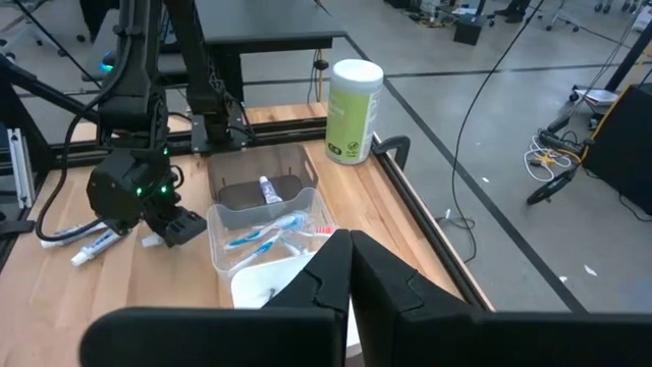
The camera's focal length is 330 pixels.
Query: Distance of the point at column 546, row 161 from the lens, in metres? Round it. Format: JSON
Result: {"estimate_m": 1.9}
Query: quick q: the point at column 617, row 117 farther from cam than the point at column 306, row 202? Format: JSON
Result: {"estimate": true}
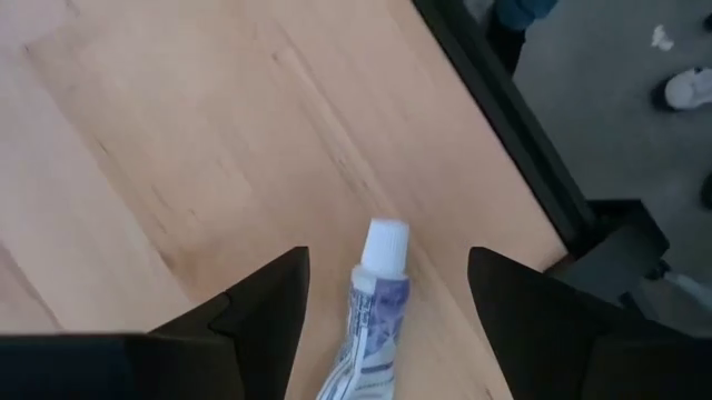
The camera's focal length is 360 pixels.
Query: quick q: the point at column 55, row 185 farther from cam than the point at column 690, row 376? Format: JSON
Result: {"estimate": true}
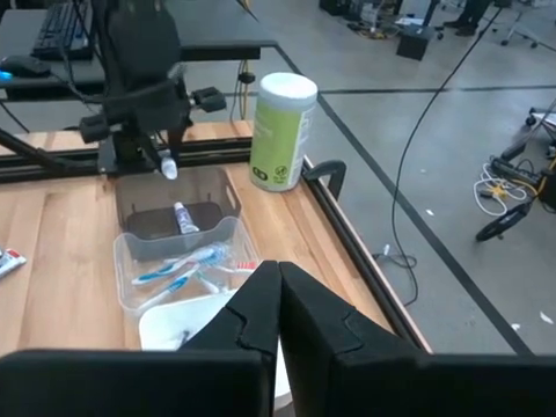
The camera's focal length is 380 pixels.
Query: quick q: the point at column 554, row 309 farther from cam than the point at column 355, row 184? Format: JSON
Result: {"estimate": false}
